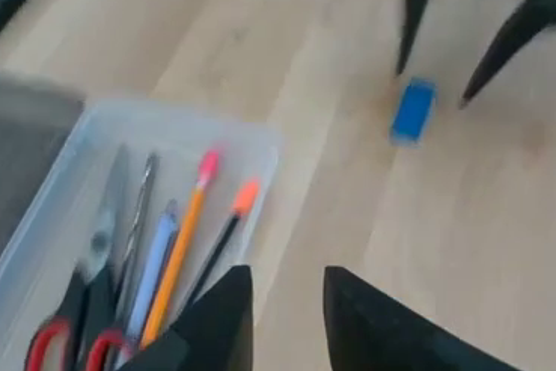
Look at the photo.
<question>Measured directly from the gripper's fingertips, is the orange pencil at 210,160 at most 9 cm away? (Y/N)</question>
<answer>N</answer>
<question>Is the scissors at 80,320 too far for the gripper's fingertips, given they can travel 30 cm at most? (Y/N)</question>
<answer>N</answer>
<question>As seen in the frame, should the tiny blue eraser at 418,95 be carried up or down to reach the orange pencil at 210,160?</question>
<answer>down</answer>
